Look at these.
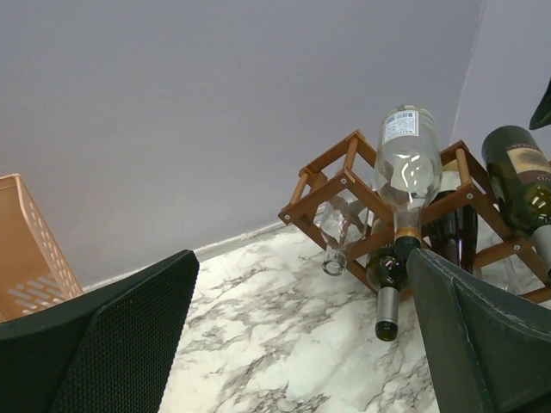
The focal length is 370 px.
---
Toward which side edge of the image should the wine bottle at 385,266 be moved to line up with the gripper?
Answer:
left
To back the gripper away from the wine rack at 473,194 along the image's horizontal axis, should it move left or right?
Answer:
left
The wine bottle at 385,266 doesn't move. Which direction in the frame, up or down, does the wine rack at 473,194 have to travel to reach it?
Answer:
down
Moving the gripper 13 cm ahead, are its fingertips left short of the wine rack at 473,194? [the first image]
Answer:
yes
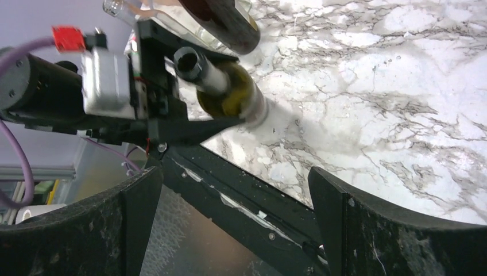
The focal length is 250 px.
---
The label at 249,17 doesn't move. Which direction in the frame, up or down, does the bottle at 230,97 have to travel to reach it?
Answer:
up
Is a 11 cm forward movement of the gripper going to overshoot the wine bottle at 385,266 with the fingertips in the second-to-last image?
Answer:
no
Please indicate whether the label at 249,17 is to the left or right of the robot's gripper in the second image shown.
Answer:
right
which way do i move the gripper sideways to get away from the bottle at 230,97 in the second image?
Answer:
right
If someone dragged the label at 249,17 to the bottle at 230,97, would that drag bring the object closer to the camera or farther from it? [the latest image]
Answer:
closer
